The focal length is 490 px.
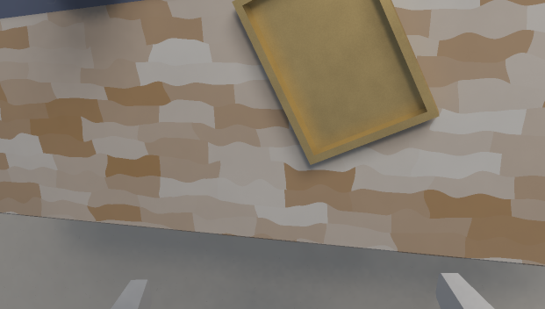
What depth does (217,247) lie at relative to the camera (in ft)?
4.030

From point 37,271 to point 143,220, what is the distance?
1.185m

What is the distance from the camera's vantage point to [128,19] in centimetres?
37.4

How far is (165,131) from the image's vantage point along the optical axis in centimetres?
39.7

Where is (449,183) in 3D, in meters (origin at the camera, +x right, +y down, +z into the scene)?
(0.124, 0.020, 0.350)

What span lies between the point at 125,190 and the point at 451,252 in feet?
0.881

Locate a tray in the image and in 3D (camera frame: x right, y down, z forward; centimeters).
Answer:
[336,51], at (4.3, -7.1, 33.7)

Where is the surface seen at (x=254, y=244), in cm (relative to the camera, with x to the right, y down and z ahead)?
(-4.6, 21.8, 119.7)

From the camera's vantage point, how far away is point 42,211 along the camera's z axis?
0.460 metres

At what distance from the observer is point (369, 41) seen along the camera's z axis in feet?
1.080

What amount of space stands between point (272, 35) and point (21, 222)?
128.9cm

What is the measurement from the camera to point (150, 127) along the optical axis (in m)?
0.399

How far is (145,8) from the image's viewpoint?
36.7 cm

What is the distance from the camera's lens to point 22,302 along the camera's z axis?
1.486 m
